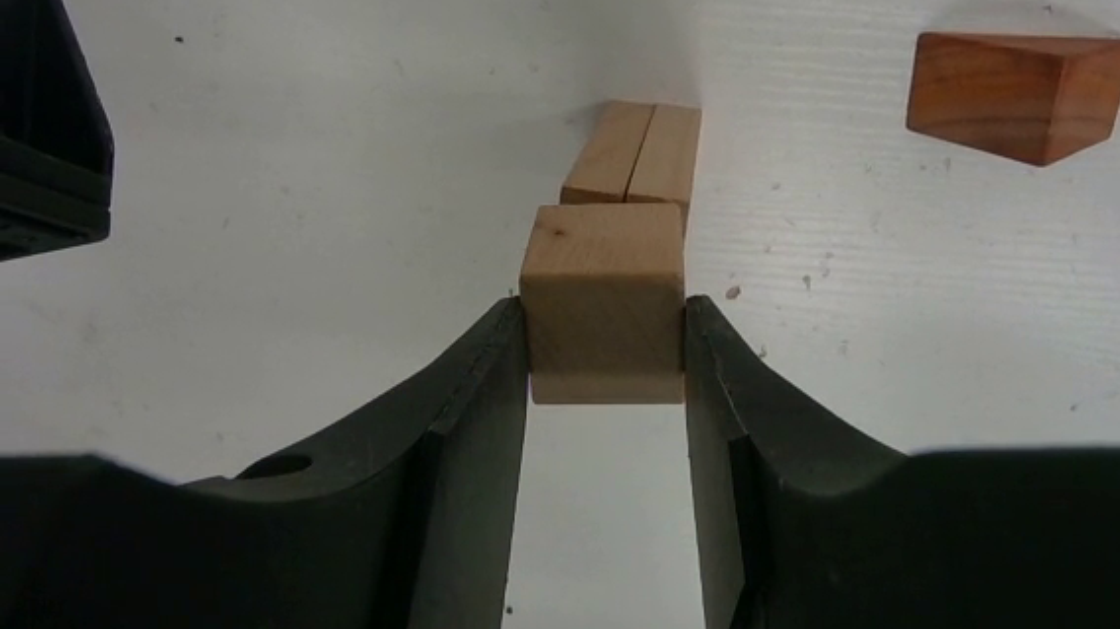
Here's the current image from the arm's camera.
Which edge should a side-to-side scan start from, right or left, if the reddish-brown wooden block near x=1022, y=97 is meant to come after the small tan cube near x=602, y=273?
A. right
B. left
B.
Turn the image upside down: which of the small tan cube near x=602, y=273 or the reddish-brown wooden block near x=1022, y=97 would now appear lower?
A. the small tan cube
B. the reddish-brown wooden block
B.
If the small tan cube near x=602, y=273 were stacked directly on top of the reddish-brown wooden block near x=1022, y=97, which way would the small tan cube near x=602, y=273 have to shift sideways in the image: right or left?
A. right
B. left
A.
